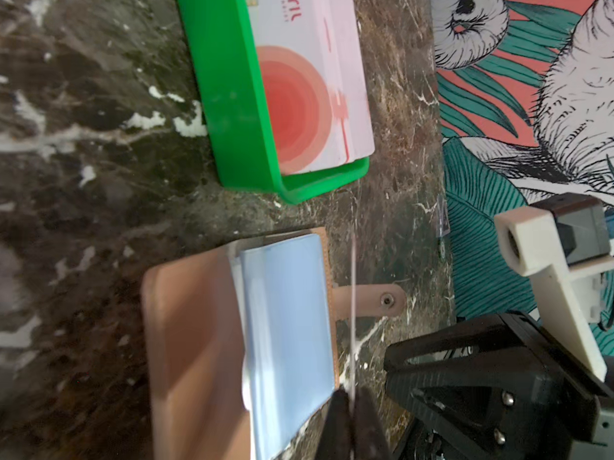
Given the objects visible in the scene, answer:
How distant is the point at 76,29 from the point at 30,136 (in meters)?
0.037

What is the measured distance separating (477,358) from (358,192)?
0.155 metres

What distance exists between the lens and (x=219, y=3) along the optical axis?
0.126 metres

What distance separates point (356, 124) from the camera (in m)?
0.178

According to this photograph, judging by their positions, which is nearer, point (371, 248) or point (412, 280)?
point (371, 248)

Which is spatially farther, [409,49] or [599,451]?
[409,49]

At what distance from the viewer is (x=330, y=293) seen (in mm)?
222

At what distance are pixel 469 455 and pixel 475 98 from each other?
0.626m

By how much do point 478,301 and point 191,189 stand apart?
63.6 cm

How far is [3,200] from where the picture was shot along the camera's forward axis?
99mm

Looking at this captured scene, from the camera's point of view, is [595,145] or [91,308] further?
[595,145]

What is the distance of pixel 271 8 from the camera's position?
14.5 cm

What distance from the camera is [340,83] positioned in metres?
0.163

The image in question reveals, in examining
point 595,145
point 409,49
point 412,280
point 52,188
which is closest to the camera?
point 52,188

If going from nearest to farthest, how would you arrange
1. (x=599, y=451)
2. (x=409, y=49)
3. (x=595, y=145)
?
1. (x=599, y=451)
2. (x=409, y=49)
3. (x=595, y=145)

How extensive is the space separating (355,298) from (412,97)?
12.48 inches

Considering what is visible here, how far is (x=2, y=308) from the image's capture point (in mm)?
98

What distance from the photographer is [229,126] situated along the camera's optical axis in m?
0.141

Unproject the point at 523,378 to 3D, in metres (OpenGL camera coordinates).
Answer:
(0.102, -0.066, -0.146)

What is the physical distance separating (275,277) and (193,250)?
0.139 ft

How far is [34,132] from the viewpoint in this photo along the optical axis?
0.105 meters

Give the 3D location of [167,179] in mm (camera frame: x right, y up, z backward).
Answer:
(-53, 19, -138)

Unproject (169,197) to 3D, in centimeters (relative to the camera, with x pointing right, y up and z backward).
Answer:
(-5.3, 1.2, -13.8)
